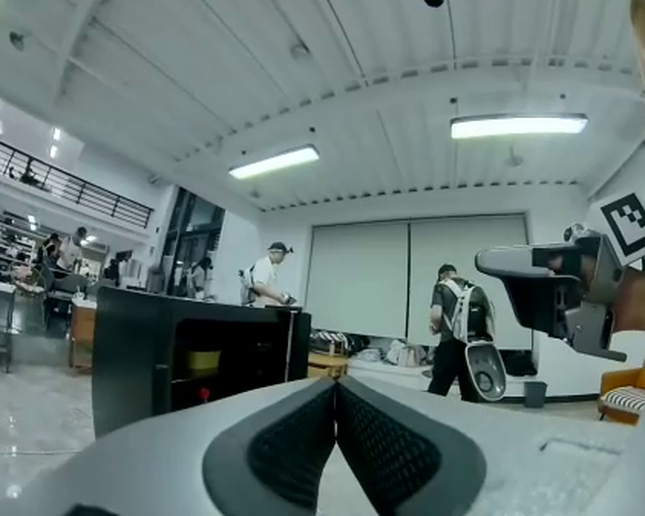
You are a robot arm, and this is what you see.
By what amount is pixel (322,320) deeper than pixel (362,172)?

0.90 meters.

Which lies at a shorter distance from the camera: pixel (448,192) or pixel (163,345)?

Pixel (163,345).

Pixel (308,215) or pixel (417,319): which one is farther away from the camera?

Pixel (308,215).

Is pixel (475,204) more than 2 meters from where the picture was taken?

Yes.

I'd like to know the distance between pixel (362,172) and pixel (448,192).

1.46 meters.

